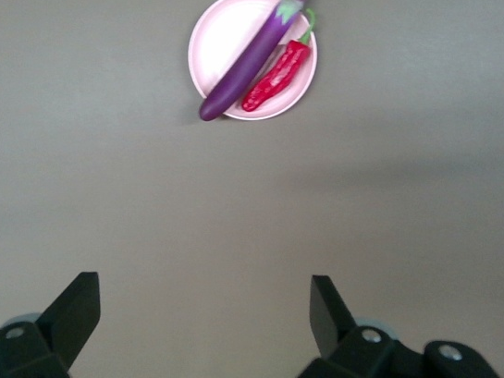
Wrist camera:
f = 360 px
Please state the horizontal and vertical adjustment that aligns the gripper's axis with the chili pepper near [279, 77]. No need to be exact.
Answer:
9 centimeters right and 15 centimeters up.
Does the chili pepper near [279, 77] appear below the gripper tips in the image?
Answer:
No.
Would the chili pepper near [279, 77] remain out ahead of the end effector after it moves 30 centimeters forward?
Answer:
Yes.
